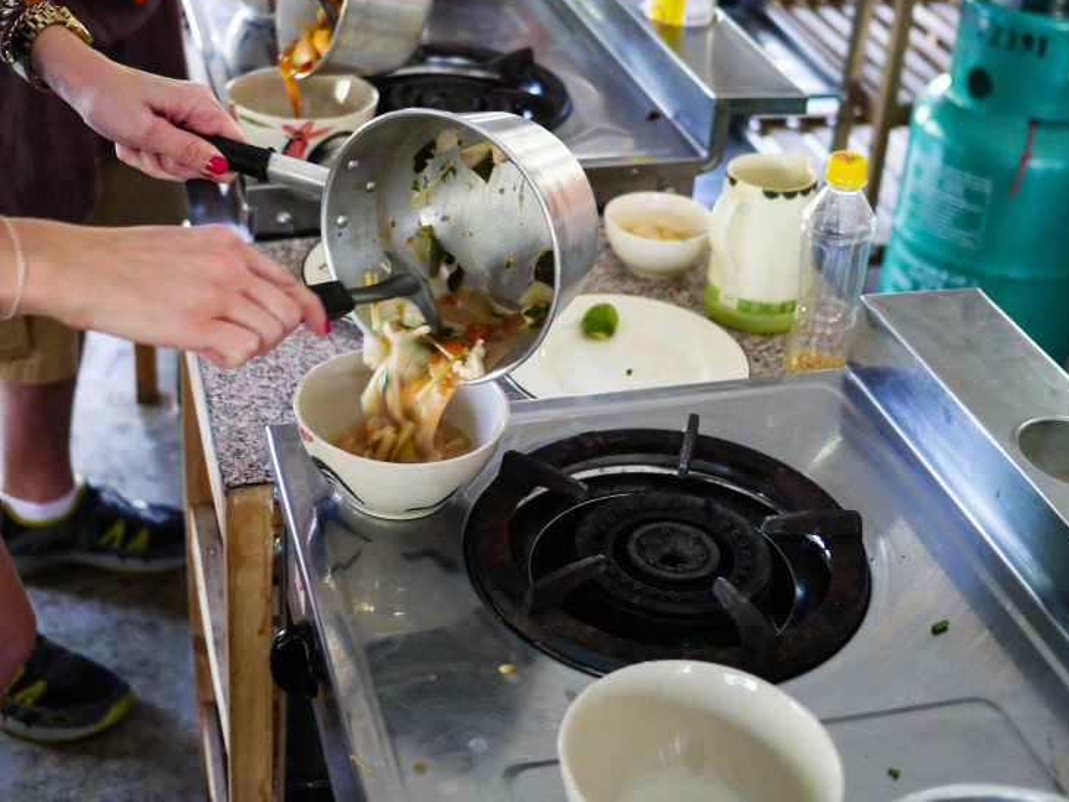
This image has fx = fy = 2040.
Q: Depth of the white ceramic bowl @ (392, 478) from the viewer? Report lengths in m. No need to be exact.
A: about 1.4 m
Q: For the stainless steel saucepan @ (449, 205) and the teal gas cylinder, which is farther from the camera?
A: the teal gas cylinder
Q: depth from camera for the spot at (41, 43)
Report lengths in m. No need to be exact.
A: about 1.7 m
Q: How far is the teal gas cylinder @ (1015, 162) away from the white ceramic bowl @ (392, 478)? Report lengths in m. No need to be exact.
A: about 1.6 m
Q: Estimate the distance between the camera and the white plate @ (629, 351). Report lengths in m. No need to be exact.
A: about 1.7 m
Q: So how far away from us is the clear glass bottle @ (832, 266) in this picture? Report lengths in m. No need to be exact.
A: about 1.6 m
